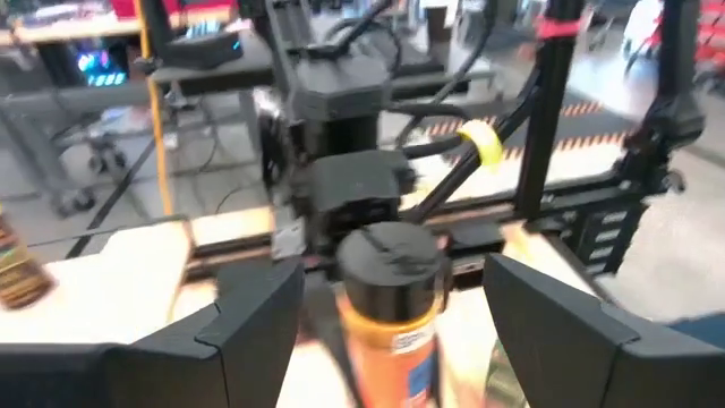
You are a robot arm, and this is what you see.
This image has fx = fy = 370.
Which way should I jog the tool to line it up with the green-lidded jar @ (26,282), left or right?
left

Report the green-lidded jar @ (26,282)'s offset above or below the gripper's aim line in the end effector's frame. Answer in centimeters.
13.8 down

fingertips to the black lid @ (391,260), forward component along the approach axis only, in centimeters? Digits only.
4.3

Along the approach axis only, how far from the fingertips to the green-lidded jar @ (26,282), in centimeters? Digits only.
21.7

